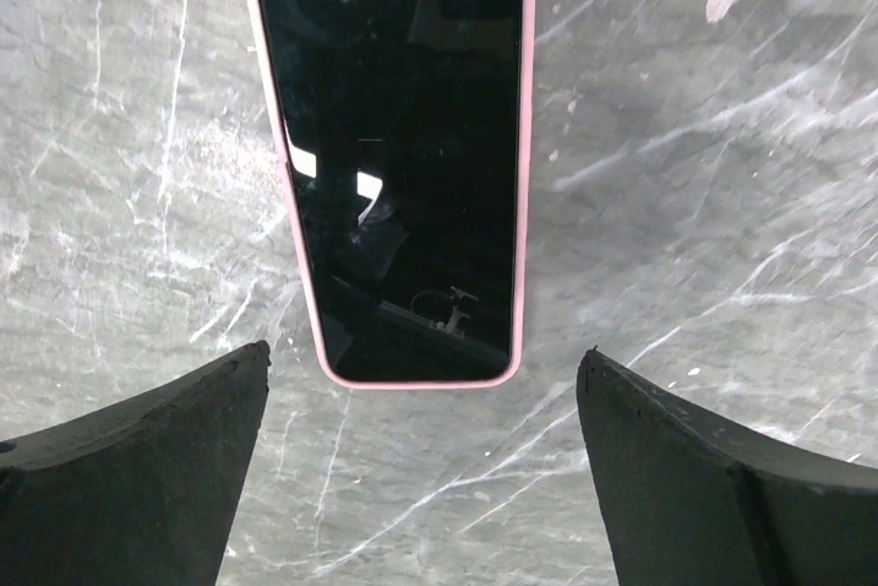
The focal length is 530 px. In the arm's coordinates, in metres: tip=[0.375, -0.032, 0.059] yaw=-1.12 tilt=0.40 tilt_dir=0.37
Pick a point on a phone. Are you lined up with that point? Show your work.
Phone: at (403, 182)
Where the gripper would land: (422, 290)
Gap right in the image ~ -0.005 m
Gap up in the image ~ 0.039 m
Image right, in the arm's axes = (cos(yaw), sin(yaw)) = (cos(-1.12), sin(-1.12)) = (0.436, -0.900)
Image up, in the arm's axes = (-sin(yaw), cos(yaw)) = (0.900, 0.436)
Move = gap right * image right + gap up * image up = -0.005 * (0.436, -0.900) + 0.039 * (0.900, 0.436) = (0.033, 0.022) m
New position = tip + move = (0.375, -0.032) + (0.033, 0.022) = (0.408, -0.010) m
Distance to move = sqrt(0.033**2 + 0.022**2) = 0.040 m
Lined up (within 0.02 m)? 0.040 >= 0.02, so no
